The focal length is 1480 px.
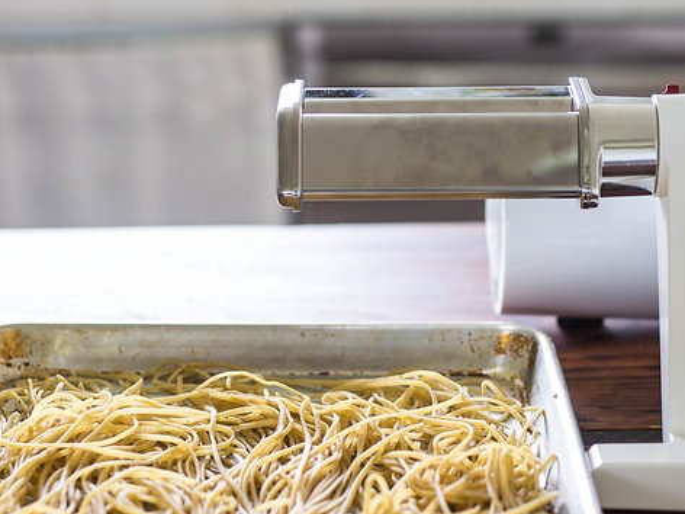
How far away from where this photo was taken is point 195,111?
204 cm

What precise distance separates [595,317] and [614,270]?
54mm

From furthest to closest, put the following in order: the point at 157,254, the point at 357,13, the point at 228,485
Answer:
the point at 357,13, the point at 157,254, the point at 228,485

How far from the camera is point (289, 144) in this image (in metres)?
0.87

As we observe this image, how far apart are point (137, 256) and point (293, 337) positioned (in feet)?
1.05

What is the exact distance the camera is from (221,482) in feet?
2.76

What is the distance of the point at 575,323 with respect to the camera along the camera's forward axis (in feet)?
3.73

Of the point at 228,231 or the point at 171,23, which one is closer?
the point at 228,231

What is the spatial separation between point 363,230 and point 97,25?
795 mm

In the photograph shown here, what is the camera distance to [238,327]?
39.8 inches

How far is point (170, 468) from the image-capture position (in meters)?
0.87

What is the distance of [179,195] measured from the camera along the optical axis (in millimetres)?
2112

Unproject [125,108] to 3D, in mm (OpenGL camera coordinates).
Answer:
(-298, 204, -2046)

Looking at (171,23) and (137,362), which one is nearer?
(137,362)

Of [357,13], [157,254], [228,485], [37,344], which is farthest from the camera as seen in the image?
[357,13]

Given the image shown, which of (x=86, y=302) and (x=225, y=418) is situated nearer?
(x=225, y=418)

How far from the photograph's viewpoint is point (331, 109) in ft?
2.90

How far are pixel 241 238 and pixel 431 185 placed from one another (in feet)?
1.56

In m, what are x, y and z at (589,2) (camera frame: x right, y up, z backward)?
(0.33, 0.34, -2.00)

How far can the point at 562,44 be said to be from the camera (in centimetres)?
202

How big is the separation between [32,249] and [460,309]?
394mm

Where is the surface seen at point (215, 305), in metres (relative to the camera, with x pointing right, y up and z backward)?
(-0.10, -0.04, -1.17)

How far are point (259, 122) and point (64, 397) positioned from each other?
1.14 metres
